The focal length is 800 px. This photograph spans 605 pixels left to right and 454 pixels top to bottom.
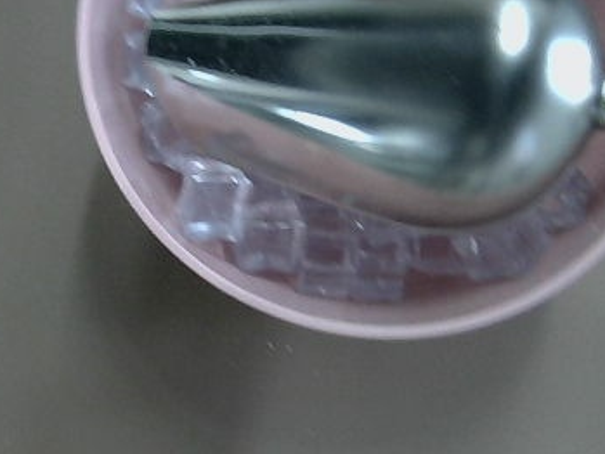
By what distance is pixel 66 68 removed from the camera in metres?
0.359

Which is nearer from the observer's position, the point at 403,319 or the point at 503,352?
the point at 403,319

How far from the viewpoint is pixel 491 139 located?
256 millimetres

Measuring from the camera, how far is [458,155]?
25.8 cm

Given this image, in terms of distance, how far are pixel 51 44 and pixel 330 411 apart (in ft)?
0.678

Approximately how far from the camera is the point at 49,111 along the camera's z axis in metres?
0.356

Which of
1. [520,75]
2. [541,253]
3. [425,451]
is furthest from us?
[425,451]

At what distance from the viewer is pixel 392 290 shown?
30.6 cm

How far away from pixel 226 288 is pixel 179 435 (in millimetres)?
111

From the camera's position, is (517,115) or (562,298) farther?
(562,298)

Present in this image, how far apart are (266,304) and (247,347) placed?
0.311ft

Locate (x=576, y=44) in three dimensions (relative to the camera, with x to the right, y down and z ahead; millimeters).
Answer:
(82, -55, 252)

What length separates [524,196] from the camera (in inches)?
10.47

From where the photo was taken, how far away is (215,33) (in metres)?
0.267

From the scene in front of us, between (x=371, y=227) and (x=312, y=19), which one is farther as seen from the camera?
(x=371, y=227)

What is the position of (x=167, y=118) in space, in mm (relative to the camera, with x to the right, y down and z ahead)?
(-50, -40, 293)

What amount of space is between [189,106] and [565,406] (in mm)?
204

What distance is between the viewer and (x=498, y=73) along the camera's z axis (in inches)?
9.91

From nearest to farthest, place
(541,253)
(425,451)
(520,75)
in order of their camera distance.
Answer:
(520,75)
(541,253)
(425,451)

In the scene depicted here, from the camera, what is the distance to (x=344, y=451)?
0.340 m

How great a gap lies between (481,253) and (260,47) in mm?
107

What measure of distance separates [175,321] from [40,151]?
0.321ft

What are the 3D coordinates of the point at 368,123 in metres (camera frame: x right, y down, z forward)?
(0.021, -0.033, 0.261)
